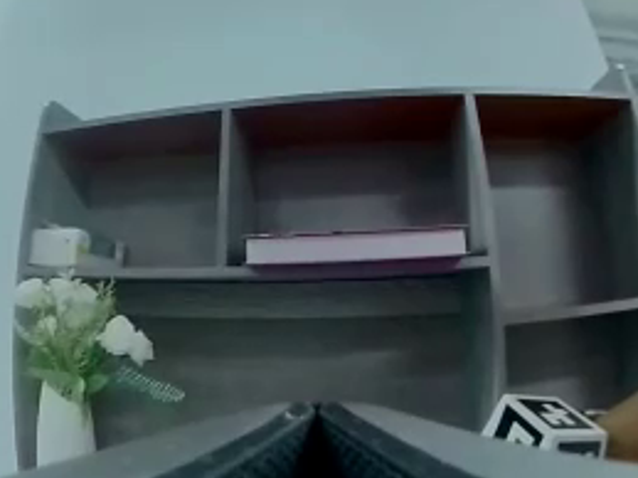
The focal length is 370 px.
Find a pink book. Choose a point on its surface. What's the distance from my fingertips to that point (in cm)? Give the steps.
Where the fingertips would meet: pixel (330, 384), depth ≈ 11.0 cm
Pink book: pixel (353, 247), depth ≈ 38.8 cm
Ahead = object depth − fingertip depth = 38.8 − 11.0 = 27.8 cm
Right of the fingertips ≈ 4.3 cm
Down from the fingertips ≈ -1.7 cm
Distance = √(ahead² + right² + down²) = √(27.8² + 4.3² + (-1.7)²) = 28.2 cm
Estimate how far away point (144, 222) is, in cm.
57.8
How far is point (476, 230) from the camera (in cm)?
41.8
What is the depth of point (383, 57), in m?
0.616
